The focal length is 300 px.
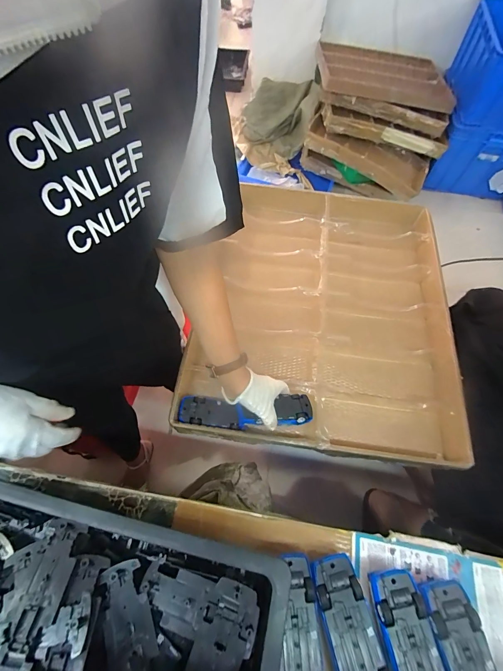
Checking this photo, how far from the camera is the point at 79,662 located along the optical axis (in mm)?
277

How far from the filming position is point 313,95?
5.315 feet

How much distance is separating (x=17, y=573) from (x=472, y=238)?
2018mm

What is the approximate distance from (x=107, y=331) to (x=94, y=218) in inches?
24.49

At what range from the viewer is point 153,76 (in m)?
0.185

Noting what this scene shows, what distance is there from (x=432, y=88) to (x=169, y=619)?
2.183 metres

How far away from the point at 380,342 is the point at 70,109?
633 millimetres

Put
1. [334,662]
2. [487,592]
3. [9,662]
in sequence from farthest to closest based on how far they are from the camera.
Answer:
[487,592], [334,662], [9,662]

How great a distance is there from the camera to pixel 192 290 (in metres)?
0.409

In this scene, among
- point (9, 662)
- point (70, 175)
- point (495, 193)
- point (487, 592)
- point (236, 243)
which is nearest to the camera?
point (70, 175)

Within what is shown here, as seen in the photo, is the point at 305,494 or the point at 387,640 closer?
the point at 387,640

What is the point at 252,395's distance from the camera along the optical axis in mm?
459

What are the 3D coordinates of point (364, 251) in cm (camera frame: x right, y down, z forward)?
(30.0, -22.3, 79.3)

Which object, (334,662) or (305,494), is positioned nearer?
(334,662)

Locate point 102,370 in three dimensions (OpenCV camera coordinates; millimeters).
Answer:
(-372, 86, 745)

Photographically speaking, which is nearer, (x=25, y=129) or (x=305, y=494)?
(x=25, y=129)

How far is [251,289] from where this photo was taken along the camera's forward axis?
0.726 m

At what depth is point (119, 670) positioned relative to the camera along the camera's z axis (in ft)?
0.940

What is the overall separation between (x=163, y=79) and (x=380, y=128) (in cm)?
162.0

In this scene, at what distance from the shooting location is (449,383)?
596 mm

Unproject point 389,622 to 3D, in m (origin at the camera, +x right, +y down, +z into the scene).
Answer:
(0.151, 0.314, 0.327)

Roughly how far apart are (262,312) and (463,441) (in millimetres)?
464

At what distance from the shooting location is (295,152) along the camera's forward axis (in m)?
1.720
